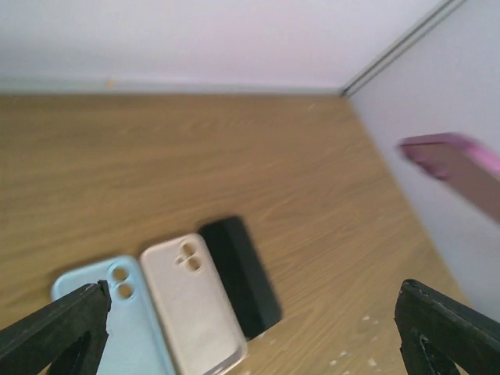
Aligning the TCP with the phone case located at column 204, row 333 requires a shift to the left.
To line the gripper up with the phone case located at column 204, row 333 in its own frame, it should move 5 cm to the left and 21 cm down.
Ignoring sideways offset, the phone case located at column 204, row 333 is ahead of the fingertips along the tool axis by 16 cm.
